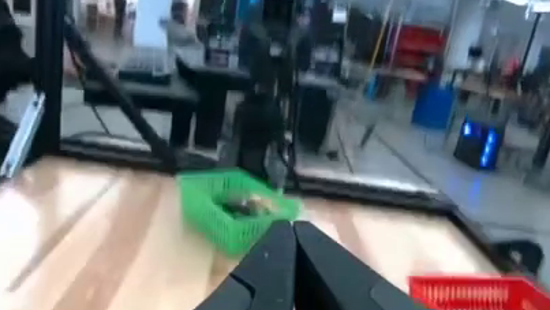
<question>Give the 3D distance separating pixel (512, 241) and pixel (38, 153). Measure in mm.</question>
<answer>Somewhere around 770 mm.</answer>
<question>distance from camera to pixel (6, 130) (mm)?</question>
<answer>Approximately 755 mm.</answer>
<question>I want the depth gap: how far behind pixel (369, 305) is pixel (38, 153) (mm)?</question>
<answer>Pixel (38, 153) is farther by 675 mm.</answer>
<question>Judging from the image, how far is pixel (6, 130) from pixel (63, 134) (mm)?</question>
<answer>Estimated: 95 mm.</answer>
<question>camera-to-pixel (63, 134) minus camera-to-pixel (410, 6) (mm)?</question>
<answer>Something like -3613 mm.</answer>
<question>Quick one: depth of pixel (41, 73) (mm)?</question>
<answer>Roughly 702 mm.</answer>
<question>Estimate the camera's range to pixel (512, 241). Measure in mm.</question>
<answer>668 mm.</answer>
